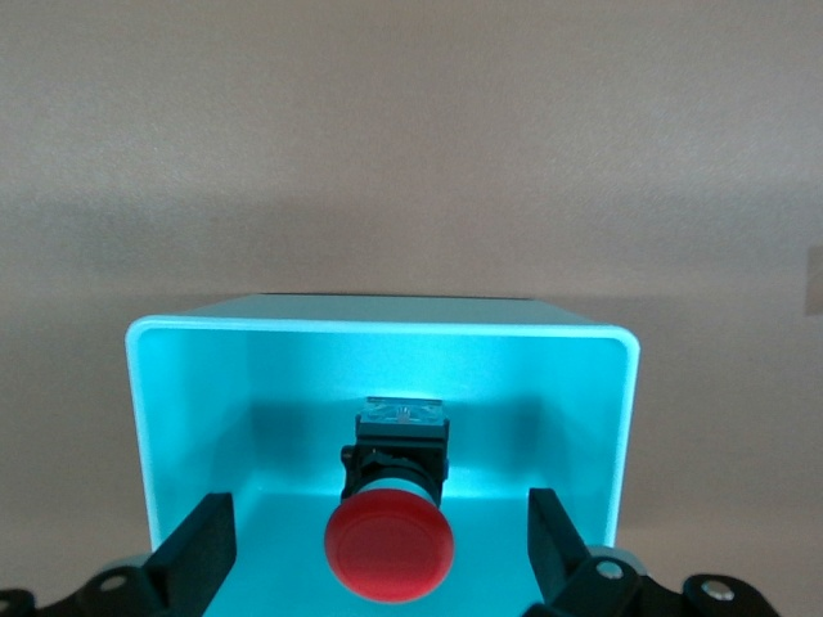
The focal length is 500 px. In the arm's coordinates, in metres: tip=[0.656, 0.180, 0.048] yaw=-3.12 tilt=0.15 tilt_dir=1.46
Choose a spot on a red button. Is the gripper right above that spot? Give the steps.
Red button: pixel (388, 545)
Spot straight below the gripper: (384, 502)
Gap right in the picture ≈ 0.004 m
Gap up in the picture ≈ 0.003 m
Picture right, in the arm's axes = (cos(yaw), sin(yaw)) = (cos(-3.12), sin(-3.12)) = (-1.000, -0.022)
Picture up, in the arm's axes = (-sin(yaw), cos(yaw)) = (0.022, -1.000)
Move = gap right · picture right + gap up · picture up = 0.004 · (-1.000, -0.022) + 0.003 · (0.022, -1.000) = (-0.004, -0.003) m
Goal = tip + move = (0.656, 0.180) + (-0.004, -0.003) = (0.652, 0.177) m
Distance to move = √((-0.004)² + (-0.003)²) = 0.005 m
Lined up (within 0.02 m)? 0.005 < 0.02, so yes
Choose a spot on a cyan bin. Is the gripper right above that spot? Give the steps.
Cyan bin: pixel (386, 324)
Spot straight below the gripper: (384, 502)
Gap right in the picture ≈ 0.004 m
Gap up in the picture ≈ 0.065 m
Picture right, in the arm's axes = (cos(yaw), sin(yaw)) = (cos(-3.12), sin(-3.12)) = (-1.000, -0.022)
Picture up, in the arm's axes = (-sin(yaw), cos(yaw)) = (0.022, -1.000)
Move = gap right · picture right + gap up · picture up = 0.004 · (-1.000, -0.022) + 0.065 · (0.022, -1.000) = (-0.003, -0.065) m
Goal = tip + move = (0.656, 0.180) + (-0.003, -0.065) = (0.653, 0.115) m
Distance to move = √((-0.003)² + (-0.065)²) = 0.065 m
Lined up (within 0.02 m)? 0.065 ≥ 0.02, so no
